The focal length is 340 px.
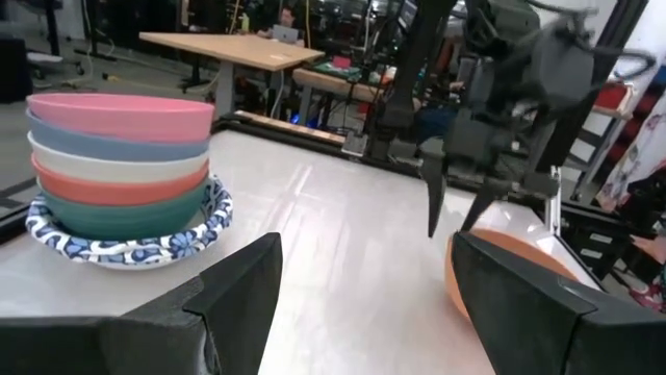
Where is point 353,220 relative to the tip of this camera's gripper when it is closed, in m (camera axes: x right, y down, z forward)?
(0.018, 0.028, 0.436)

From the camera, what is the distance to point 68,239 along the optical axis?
0.29m

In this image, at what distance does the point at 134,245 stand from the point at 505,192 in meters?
0.38

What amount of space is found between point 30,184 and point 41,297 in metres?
2.02

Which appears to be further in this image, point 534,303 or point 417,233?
point 417,233

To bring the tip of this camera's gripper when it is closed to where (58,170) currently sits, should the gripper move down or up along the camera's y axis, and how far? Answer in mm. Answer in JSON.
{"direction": "up", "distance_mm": 36}

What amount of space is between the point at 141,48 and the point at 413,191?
4716 millimetres

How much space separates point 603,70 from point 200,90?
157.45 inches

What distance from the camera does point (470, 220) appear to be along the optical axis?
1.347ft

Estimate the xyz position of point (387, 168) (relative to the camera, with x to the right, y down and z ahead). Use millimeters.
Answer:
(122, -54, 792)

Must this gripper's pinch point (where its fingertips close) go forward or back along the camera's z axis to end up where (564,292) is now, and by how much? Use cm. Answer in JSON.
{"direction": "back", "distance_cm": 4.4}

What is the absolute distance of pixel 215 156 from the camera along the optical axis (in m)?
0.64

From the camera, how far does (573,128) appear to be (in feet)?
2.36

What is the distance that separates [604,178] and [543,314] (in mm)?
4384

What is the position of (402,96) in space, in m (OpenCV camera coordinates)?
(0.137, -0.195, 0.692)

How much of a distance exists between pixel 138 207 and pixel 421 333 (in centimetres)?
30.6

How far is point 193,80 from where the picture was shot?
162.92 inches

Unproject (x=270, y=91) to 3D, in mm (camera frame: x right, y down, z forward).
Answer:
(-601, -912, 3072)

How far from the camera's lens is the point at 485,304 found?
0.09 metres

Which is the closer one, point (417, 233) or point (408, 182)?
point (417, 233)

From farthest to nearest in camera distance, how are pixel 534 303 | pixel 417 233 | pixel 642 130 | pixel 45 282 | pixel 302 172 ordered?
pixel 642 130
pixel 302 172
pixel 417 233
pixel 45 282
pixel 534 303

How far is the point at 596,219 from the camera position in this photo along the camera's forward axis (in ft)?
2.61

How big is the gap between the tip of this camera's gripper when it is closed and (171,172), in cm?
25.2

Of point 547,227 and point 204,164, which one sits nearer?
point 204,164

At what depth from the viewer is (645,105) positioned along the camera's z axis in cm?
317.1

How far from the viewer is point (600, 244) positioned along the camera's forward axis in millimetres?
815

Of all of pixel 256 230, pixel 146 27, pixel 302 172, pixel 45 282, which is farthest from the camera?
pixel 146 27
